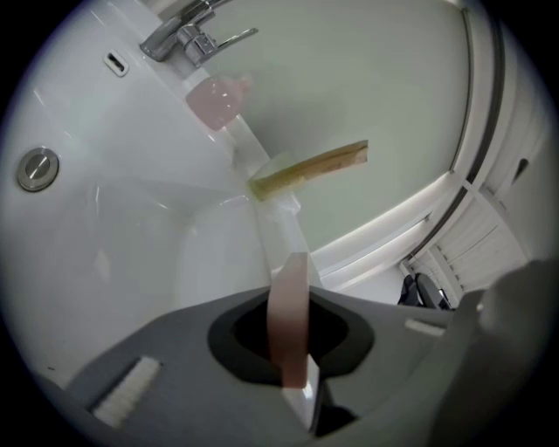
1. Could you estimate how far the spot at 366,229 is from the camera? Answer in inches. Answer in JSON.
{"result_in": 40.5}
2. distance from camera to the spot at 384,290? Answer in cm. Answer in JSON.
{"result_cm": 191.9}
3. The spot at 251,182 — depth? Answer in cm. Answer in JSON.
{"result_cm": 23.8}
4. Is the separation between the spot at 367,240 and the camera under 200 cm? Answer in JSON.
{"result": true}
